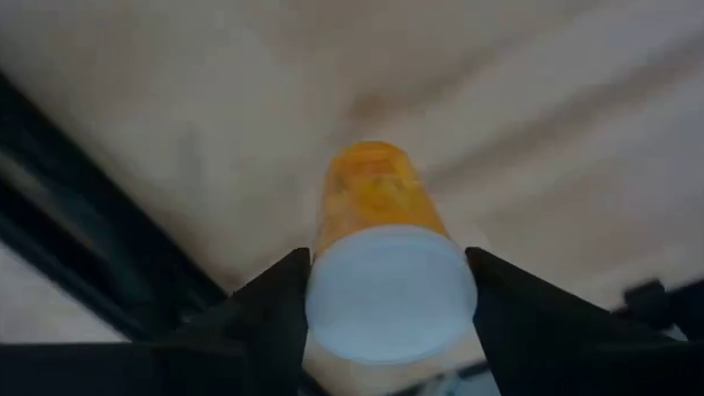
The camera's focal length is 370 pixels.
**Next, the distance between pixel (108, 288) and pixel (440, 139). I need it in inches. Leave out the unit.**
7.8

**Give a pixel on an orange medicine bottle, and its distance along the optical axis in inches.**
(373, 193), 3.8 inches

